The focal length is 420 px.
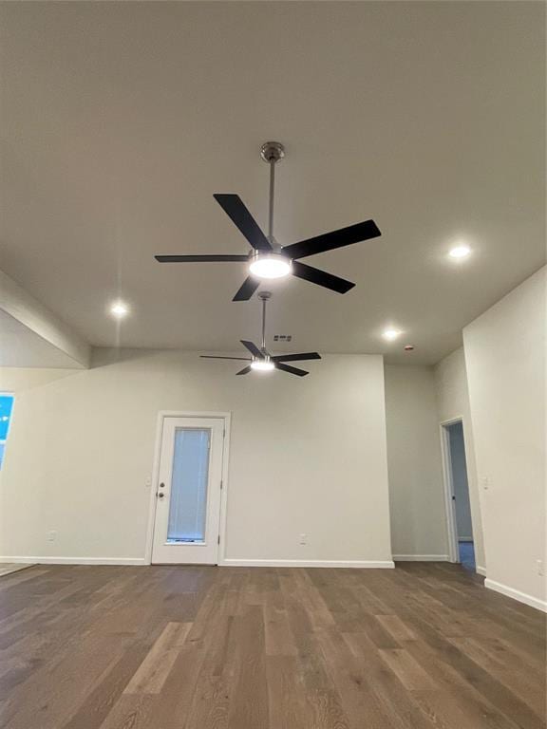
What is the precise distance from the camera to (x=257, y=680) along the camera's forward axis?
235cm

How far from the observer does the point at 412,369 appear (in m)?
7.11

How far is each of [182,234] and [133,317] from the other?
2.05 meters

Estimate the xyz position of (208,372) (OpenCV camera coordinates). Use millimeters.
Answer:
(-979, 122, 6320)

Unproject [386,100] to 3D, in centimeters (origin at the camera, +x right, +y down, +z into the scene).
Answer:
(60, -139, 220)

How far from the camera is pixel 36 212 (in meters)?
3.15

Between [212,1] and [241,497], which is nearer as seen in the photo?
[212,1]

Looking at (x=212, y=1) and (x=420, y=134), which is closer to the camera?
(x=212, y=1)

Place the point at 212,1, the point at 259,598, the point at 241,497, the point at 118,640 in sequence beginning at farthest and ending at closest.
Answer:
the point at 241,497 → the point at 259,598 → the point at 118,640 → the point at 212,1

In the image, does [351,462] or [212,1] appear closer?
[212,1]

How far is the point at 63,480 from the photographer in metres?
5.85

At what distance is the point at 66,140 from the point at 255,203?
48.5 inches

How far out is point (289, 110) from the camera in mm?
2273

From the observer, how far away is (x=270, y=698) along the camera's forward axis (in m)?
2.15

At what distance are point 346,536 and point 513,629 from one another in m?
2.70

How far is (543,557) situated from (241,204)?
4.01 meters

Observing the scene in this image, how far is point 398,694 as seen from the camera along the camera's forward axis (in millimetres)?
2219

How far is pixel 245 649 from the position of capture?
2777mm

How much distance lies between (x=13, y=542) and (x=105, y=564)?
4.26 ft

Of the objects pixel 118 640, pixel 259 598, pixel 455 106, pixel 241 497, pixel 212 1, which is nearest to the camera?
pixel 212 1

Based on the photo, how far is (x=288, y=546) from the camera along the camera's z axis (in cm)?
574

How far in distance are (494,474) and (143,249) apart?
429 centimetres

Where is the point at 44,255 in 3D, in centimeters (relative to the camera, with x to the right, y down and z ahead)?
(-205, -97, 376)
